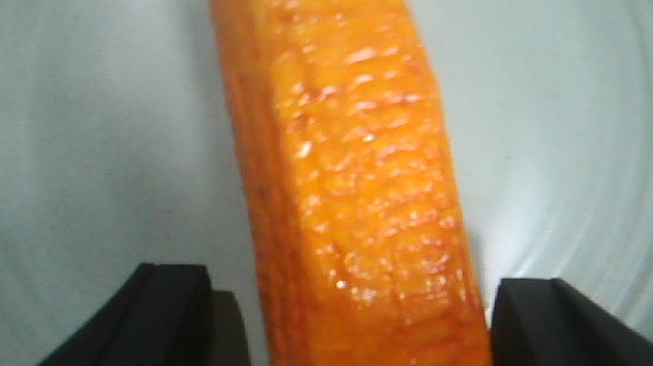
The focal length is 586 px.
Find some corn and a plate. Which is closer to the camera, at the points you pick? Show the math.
Corn: at (353, 217), depth ≈ 9.9 cm
Plate: at (604, 97), depth ≈ 14.6 cm
Depths: 9.9 < 14.6
Closer: corn
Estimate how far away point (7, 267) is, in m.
0.126
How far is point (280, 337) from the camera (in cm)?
10.4
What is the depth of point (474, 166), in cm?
14.3
